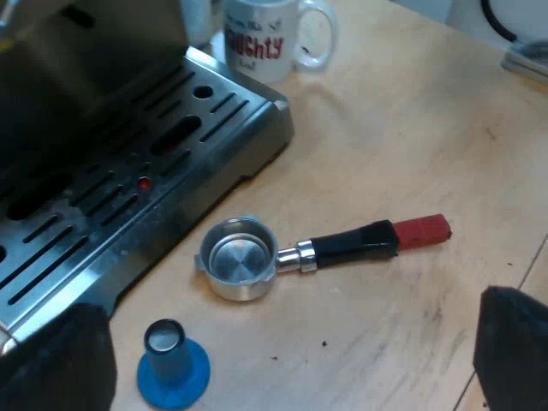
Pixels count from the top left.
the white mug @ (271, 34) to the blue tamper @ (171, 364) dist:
35 cm
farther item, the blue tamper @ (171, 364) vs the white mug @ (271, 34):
the white mug
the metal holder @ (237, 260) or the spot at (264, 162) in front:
the metal holder @ (237, 260)
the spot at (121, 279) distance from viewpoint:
38 cm
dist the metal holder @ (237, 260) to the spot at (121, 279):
9 cm
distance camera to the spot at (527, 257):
45 cm
